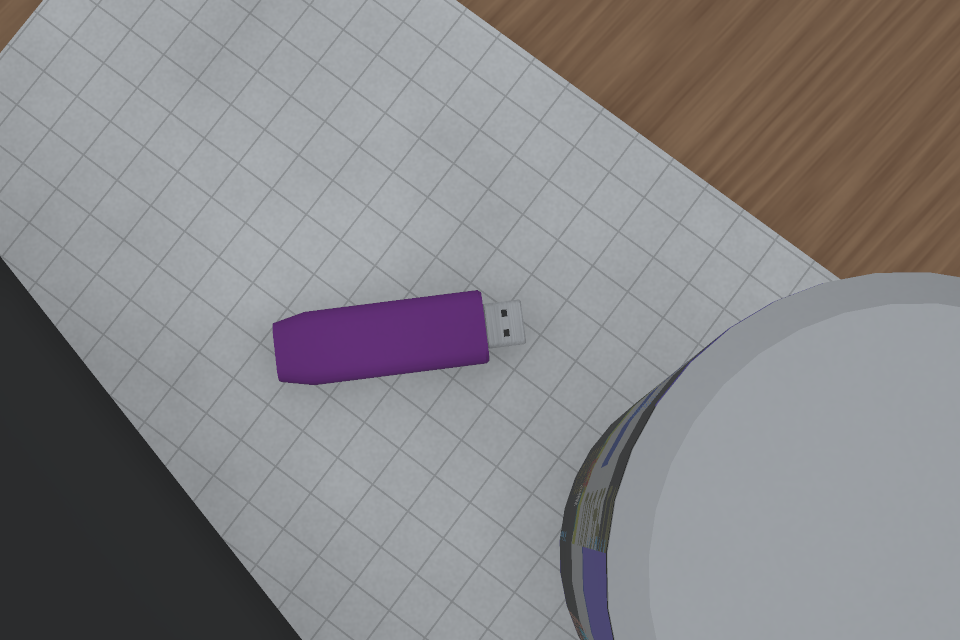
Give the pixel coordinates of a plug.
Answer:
(394, 337)

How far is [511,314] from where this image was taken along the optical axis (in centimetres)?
28.4

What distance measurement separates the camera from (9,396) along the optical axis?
211mm

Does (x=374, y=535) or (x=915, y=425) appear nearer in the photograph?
(x=915, y=425)

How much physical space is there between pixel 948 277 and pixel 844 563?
3.4 centimetres

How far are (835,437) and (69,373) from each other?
14.8 centimetres

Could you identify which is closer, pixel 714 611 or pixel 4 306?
pixel 714 611

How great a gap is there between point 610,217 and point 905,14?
2.74 inches

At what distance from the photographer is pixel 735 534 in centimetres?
16.3

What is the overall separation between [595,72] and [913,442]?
148 millimetres

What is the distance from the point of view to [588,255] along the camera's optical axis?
290 mm

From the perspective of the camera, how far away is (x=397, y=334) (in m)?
0.281

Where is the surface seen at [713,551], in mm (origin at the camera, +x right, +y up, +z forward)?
(24, -24, 163)

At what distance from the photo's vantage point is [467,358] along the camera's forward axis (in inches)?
11.05

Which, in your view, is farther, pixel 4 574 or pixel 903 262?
pixel 903 262

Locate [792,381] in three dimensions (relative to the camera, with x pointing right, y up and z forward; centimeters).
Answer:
(3.3, -0.7, 16.5)

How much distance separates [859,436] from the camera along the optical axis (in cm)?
16.4

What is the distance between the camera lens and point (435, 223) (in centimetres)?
29.1
